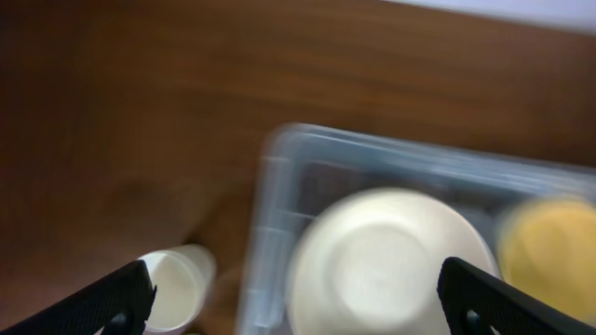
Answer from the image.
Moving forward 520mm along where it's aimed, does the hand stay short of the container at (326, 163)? no
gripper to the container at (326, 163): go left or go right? right
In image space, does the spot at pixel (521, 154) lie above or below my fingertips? above
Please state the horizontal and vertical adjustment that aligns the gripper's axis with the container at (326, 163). 33mm right, 87mm down
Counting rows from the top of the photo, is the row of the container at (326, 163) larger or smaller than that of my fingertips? smaller
